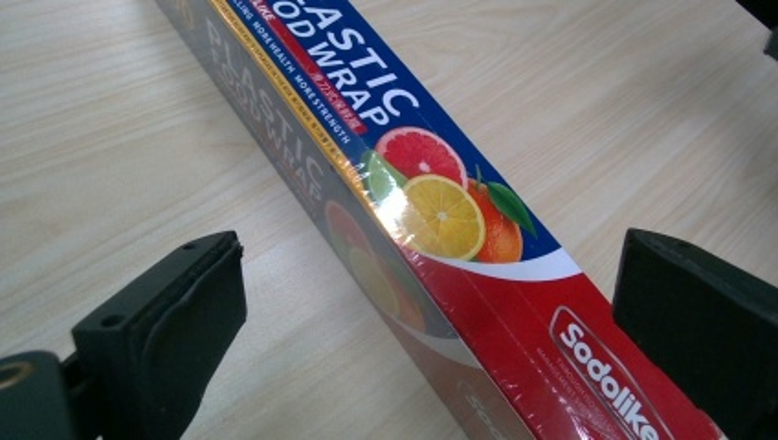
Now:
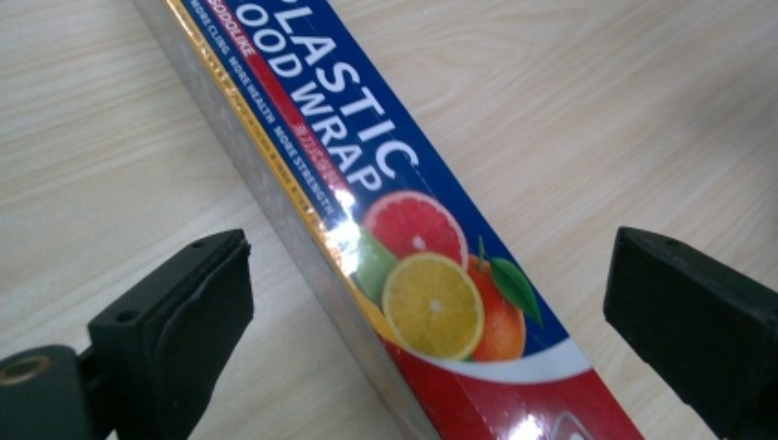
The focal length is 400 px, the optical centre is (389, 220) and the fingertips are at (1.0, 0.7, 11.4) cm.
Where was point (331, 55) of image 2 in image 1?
[339, 22]
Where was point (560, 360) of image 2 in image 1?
[554, 264]
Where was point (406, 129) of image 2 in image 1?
[406, 80]
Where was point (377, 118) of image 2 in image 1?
[381, 71]
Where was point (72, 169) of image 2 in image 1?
[105, 138]
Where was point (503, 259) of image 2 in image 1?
[498, 183]
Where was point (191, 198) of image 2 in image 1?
[212, 162]
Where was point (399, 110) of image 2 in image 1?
[399, 66]
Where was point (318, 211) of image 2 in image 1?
[336, 141]
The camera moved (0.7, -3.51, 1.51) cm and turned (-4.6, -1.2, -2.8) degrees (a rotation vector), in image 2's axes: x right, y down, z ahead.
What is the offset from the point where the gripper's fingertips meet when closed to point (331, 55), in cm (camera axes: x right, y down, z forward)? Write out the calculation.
Match in image 1: (339, 22)
Lens distortion: small
Without the rotation = (339, 22) rotated by (4.6, 1.2, 2.8) degrees = (356, -21)
Parallax in y = -21 - 55 = -76 px
Pixels from centre = -21 - 220 = -241 px
Depth = (focal length · move down - pixels from centre · move ahead) / parallax = (400 · (-3.51) - (-241) · 1.51) / (-76) = (-1404 - (-363.91)) / (-76) = -1040.09 / (-76) = 13.7 cm
Right of the camera = (x - centre x) · depth / focal length = (331 - 389) · 13.7 / 400 = -2.0 cm
Down from the camera = (y - centre y) · depth / focal length = (55 - 220) · 13.7 / 400 = -5.7 cm
From the fingertips = (right, down, depth) - fingertips = (-2.0, -5.7, 13.7) - (1.0, 0.7, 11.4) = (-3.0, -6.4, 2.3) cm
Between the fingers? no
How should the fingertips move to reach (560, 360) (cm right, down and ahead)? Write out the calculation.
Match in image 1: (554, 264)
Lens distortion: small
Without the rotation = (554, 264) rotated by (4.6, 1.2, 2.8) degrees = (561, 240)
Parallax in y = 240 - 360 = -120 px
Pixels from centre = 240 - 220 = 20 px
Depth = (focal length · move down - pixels from centre · move ahead) / parallax = (400 · (-3.51) - 20 · 1.51) / (-120) = (-1404 - 30.2) / (-120) = -1434.2 / (-120) = 12.0 cm
Right of the camera = (x - centre x) · depth / focal length = (560 - 389) · 12.0 / 400 = 5.1 cm
Down from the camera = (y - centre y) · depth / focal length = (360 - 220) · 12.0 / 400 = 4.2 cm
From the fingertips = (right, down, depth) - fingertips = (5.1, 4.2, 12.0) - (1.0, 0.7, 11.4) = (4.1, 3.5, 0.6) cm
Between the fingers? no
